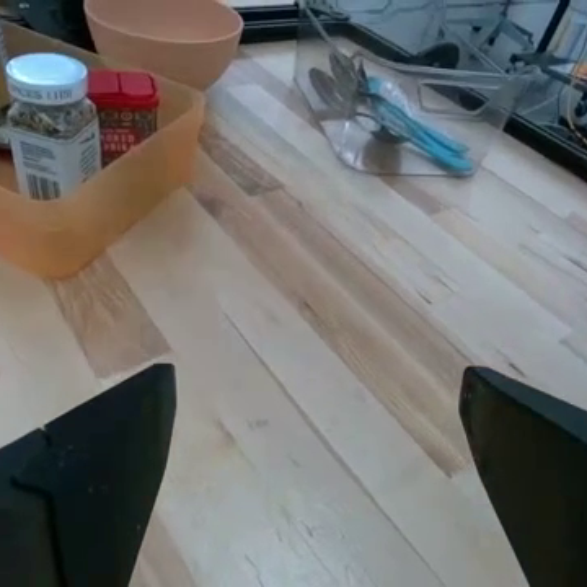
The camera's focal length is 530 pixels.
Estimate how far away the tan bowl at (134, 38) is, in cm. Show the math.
True size ≈ 12.8 cm
Opposite edges: (95, 44), (237, 44)
Apparent size = 237 − 95 = 142 px
Distance = focal length × true size ÷ apparent size = 530 × 12.8 ÷ 142 = 47.8 cm
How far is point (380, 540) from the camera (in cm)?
25.6
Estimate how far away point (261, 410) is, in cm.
29.8
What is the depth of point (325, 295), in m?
0.37
